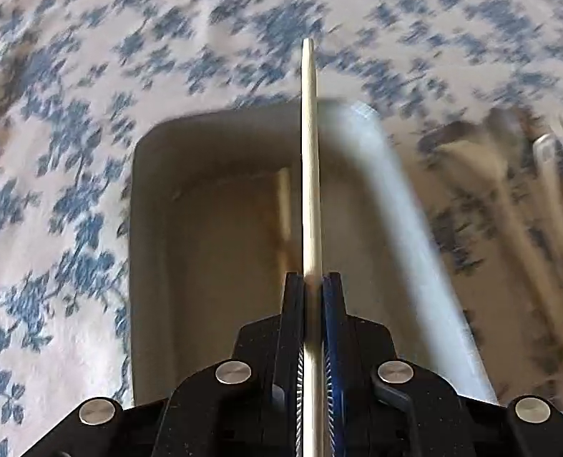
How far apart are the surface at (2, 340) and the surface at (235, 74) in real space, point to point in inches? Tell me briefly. The real-world distance between the surface at (2, 340) and the surface at (235, 74) is approximately 9.6 in.
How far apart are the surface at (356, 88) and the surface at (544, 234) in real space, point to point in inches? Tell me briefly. The real-world distance between the surface at (356, 88) and the surface at (544, 234) is approximately 6.6 in.
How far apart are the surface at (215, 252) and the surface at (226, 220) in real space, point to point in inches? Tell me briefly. The real-world distance between the surface at (215, 252) and the surface at (226, 220) is approximately 0.8 in.
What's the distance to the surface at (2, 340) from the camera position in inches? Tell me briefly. The surface at (2, 340) sits 7.9 in from the camera.
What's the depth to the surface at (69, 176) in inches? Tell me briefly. The surface at (69, 176) sits 10.4 in from the camera.
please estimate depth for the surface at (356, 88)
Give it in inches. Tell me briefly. From where the picture was taken, the surface at (356, 88) is about 12.1 in away.
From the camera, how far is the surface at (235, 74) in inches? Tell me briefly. Measured from the camera, the surface at (235, 74) is 12.4 in away.
